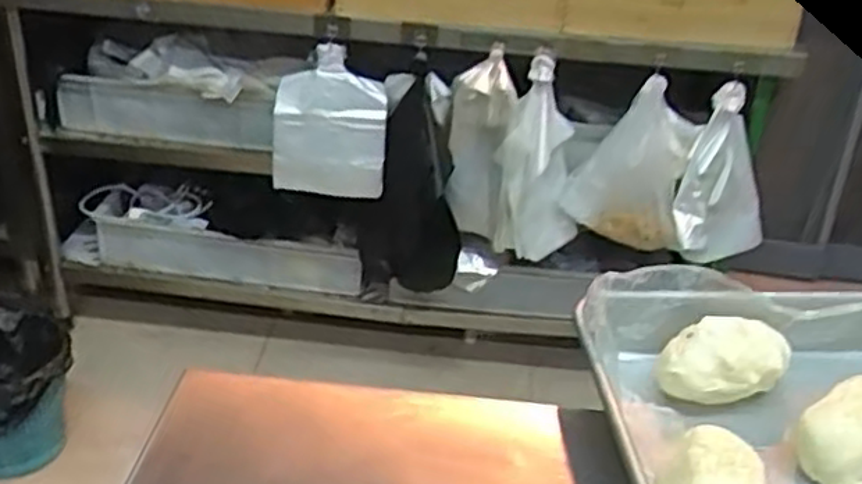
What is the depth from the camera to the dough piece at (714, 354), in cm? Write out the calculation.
Edges: (654, 363), (790, 363)
Real size across the line of sight: about 9.2 cm
Apparent size = 790 - 654 = 136 px
Focal length: about 890 px
Depth = focal length * real size / apparent size = 890 * 9.2 / 136 = 60.2 cm
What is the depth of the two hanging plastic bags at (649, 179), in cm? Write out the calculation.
Edges: (559, 198), (759, 198)
Real size across the line of sight: about 36.4 cm
Apparent size = 759 - 559 = 200 px
Depth = focal length * real size / apparent size = 890 * 36.4 / 200 = 162.0 cm
